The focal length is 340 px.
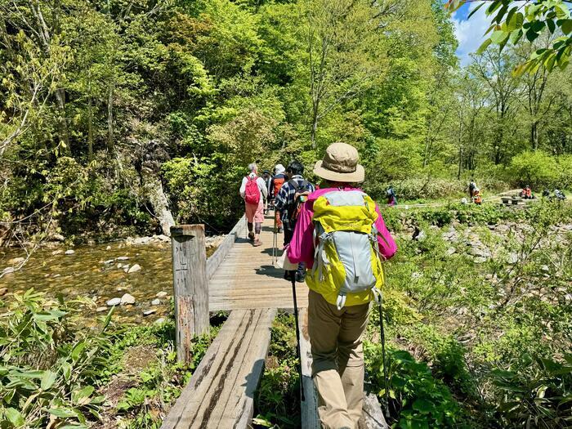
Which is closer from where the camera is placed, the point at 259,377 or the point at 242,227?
the point at 259,377

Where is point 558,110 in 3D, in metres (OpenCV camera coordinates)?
(25.50, -9.71, 32.19)

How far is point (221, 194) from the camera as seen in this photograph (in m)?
18.1

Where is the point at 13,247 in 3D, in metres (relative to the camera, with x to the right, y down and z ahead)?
(-10.91, 1.31, 13.77)

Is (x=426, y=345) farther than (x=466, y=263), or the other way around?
(x=466, y=263)

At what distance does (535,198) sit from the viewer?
2053cm

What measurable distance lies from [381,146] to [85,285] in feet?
61.9

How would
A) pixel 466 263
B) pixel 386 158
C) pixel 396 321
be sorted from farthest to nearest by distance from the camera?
pixel 386 158
pixel 466 263
pixel 396 321

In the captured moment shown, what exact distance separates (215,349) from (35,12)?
50.4 feet

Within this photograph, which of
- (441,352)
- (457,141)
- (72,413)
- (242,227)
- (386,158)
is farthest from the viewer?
(457,141)

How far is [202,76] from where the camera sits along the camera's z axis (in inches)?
722

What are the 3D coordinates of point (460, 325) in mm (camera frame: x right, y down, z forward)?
(2996, 1908, 5906)

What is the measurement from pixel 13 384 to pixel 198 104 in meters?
19.5

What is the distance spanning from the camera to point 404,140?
22.7 meters

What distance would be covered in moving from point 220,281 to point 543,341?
16.3 ft

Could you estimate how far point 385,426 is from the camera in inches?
104

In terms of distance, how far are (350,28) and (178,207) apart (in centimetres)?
1317

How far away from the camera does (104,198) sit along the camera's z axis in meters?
15.7

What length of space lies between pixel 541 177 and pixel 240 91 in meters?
23.7

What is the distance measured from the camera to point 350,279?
218cm

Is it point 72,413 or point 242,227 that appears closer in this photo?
point 72,413

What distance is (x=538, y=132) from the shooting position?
3183 centimetres

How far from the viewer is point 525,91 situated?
1296 inches
